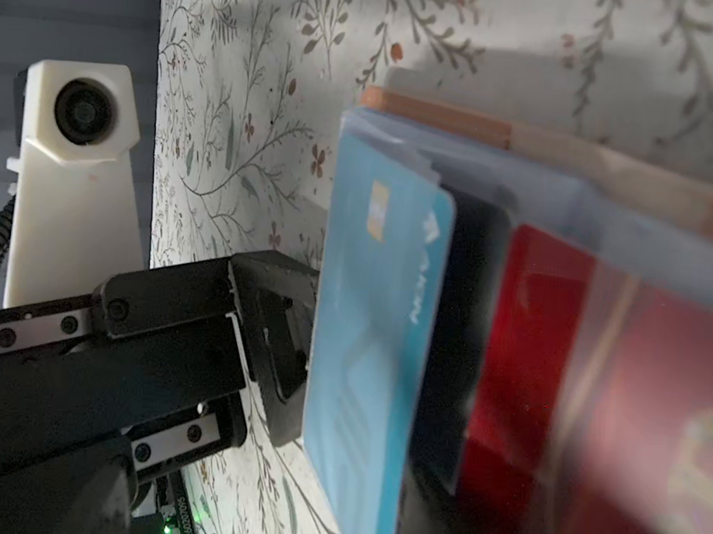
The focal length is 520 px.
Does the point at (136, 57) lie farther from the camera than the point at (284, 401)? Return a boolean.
True

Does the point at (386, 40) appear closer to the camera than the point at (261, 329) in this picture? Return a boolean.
True

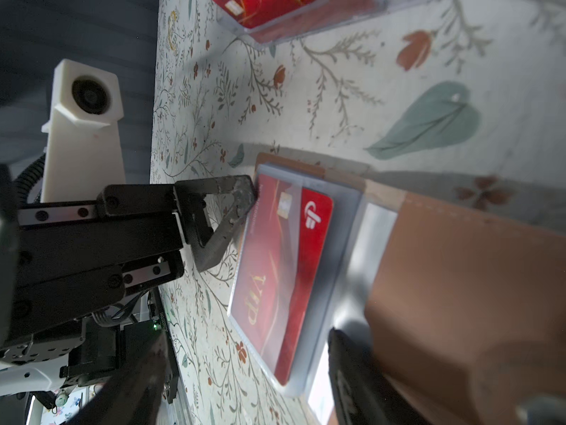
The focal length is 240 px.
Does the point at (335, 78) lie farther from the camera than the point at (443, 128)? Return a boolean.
True

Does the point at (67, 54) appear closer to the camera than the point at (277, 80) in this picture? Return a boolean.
False

